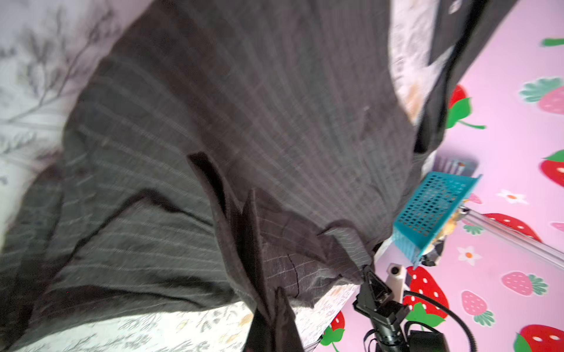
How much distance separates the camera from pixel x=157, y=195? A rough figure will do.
I'd say 13 cm.
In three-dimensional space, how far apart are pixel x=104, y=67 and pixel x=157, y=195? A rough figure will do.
approx 7 cm
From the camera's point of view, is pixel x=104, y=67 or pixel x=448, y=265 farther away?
That's pixel x=448, y=265.
